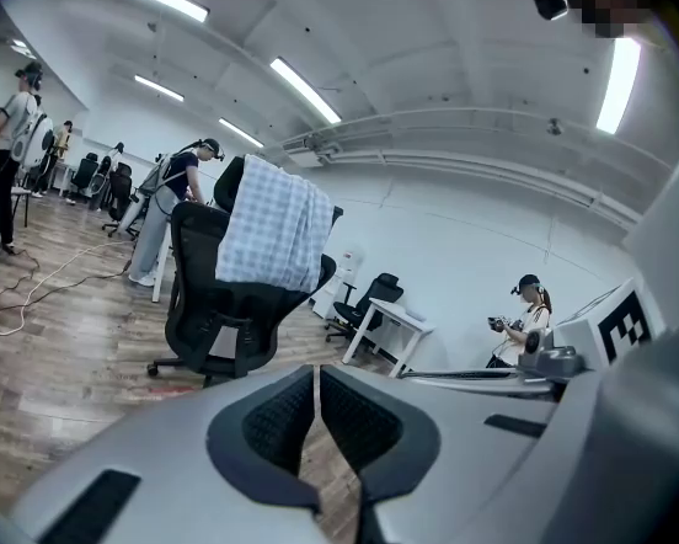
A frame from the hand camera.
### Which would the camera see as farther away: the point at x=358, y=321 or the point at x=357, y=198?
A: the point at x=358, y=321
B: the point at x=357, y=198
B

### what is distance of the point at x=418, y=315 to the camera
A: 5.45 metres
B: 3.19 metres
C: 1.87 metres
C

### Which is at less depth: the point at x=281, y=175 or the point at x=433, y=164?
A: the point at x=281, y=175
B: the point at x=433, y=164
A

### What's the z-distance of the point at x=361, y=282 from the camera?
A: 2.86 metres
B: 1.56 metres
A

